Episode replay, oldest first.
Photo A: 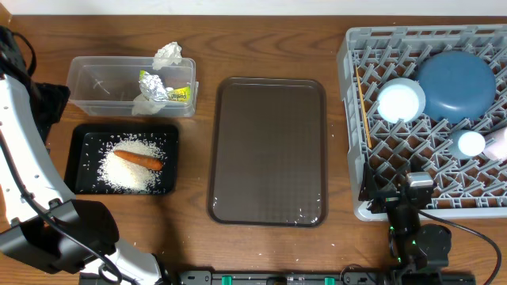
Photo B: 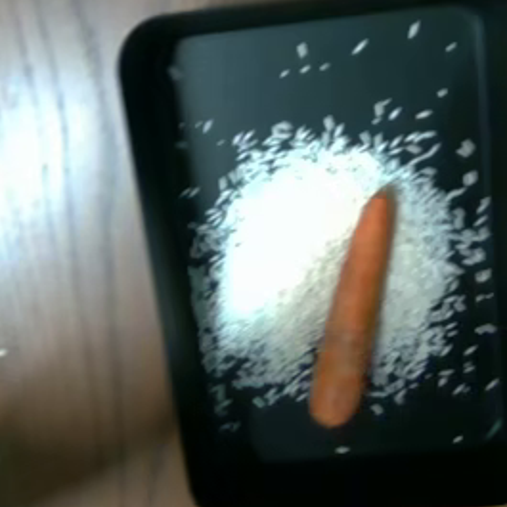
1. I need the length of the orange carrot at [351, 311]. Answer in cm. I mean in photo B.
13.1
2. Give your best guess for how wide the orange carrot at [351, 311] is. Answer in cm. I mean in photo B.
2.6
